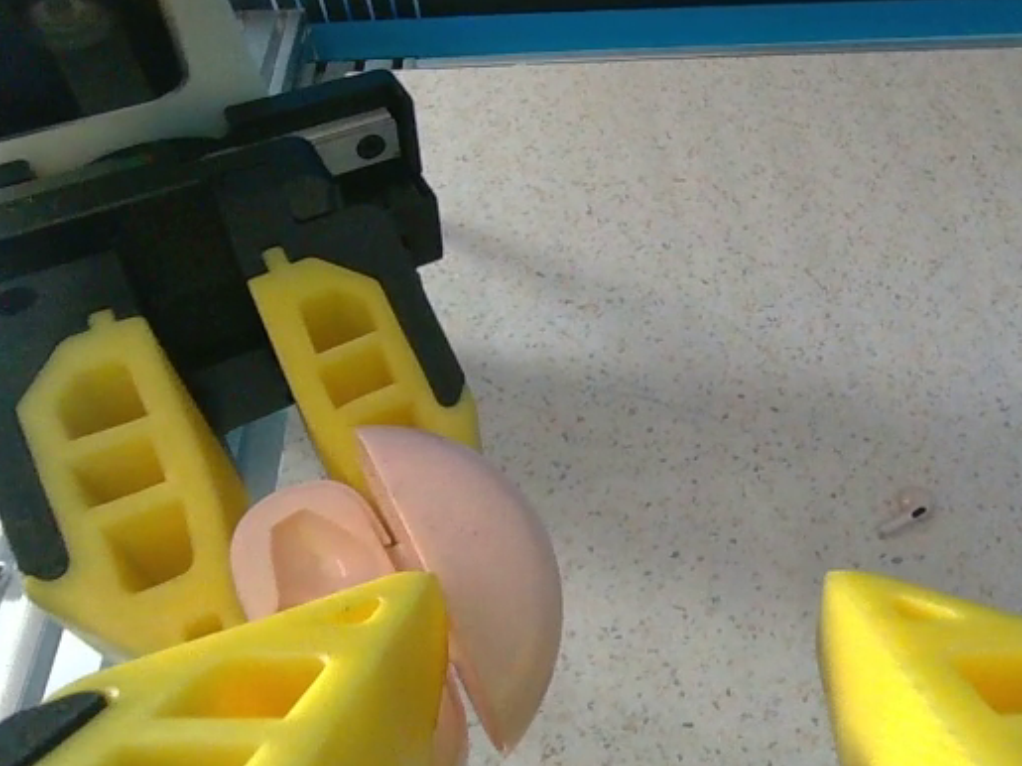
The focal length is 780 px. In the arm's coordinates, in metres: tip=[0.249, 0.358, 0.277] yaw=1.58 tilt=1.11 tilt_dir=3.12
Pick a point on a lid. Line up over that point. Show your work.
Lid: at (469, 560)
Where the gripper would land: below the image
Offset right in the image ≈ -0.020 m
Offset up in the image ≈ 0.007 m
Image right, in the arm's axes = (cos(yaw), sin(yaw)) = (cos(1.58), sin(1.58)) = (-0.009, 1.000)
Image up, in the arm's axes = (-sin(yaw), cos(yaw)) = (-1.000, -0.009)
Move = offset right * image right + offset up * image up = -0.020 * (-0.009, 1.000) + 0.007 * (-1.000, -0.009) = (-0.007, -0.020) m
Goal = tip + move = (0.249, 0.358) + (-0.007, -0.020) = (0.242, 0.338) m
Distance to move = sqrt((-0.007)^2 + (-0.020)^2) = 0.021 m
Lined up before the move (within 0.02 m)? 0.021 >= 0.02, so no
